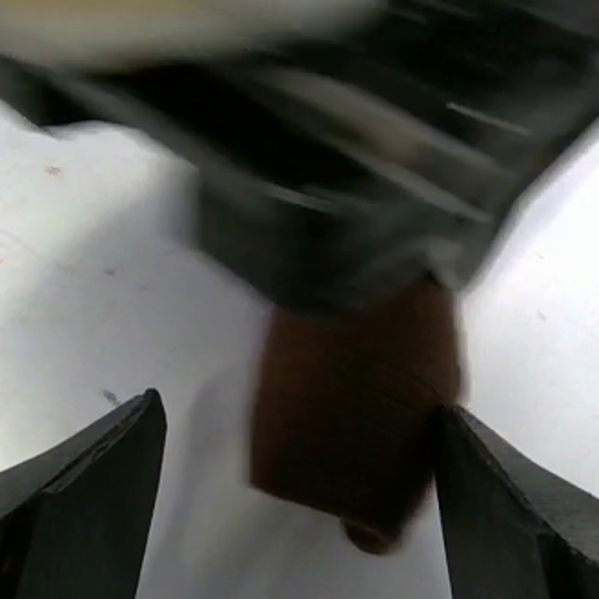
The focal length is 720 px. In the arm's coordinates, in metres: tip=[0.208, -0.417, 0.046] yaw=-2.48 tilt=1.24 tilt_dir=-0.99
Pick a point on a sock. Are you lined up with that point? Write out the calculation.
Sock: pixel (348, 410)
Spot straight below the gripper: (298, 417)
Error right in the image ≈ 0.007 m
Error up in the image ≈ -0.001 m
Image right, in the arm's axes = (cos(yaw), sin(yaw)) = (cos(-2.48), sin(-2.48)) = (-0.789, -0.614)
Image up, in the arm's axes = (-sin(yaw), cos(yaw)) = (0.614, -0.789)
Move = error right · image right + error up · image up = 0.007 · (-0.789, -0.614) + (-0.001) · (0.614, -0.789) = (-0.006, -0.004) m
New position = tip + move = (0.208, -0.417) + (-0.006, -0.004) = (0.202, -0.421) m
Distance to move = √((-0.006)² + (-0.004)²) = 0.007 m
Lined up (within 0.02 m)? 0.007 < 0.02, so yes
